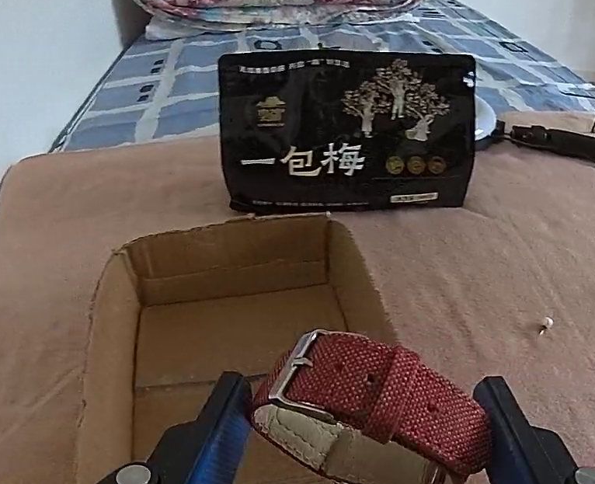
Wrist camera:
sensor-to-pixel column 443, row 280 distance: 0.38 m
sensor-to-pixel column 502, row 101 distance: 0.71 m
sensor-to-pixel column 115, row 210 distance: 0.48 m
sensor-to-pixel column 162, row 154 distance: 0.56 m
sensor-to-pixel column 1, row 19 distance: 0.49 m
